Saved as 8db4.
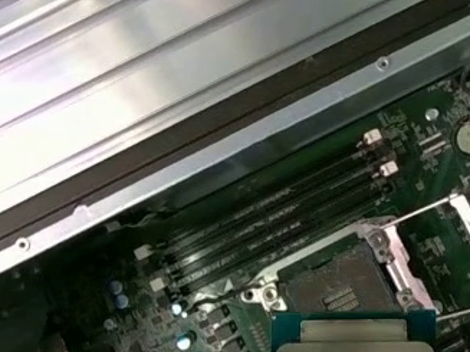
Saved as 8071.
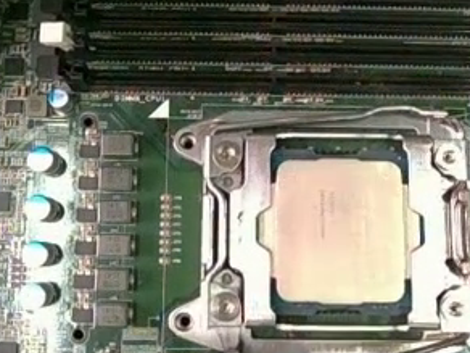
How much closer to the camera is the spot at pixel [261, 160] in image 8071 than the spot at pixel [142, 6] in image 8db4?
0.191 meters
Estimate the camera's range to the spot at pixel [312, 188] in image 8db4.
0.336 meters
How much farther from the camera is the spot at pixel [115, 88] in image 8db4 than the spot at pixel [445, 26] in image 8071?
0.182 meters
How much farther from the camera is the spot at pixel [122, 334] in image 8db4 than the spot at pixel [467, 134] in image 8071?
0.149 meters
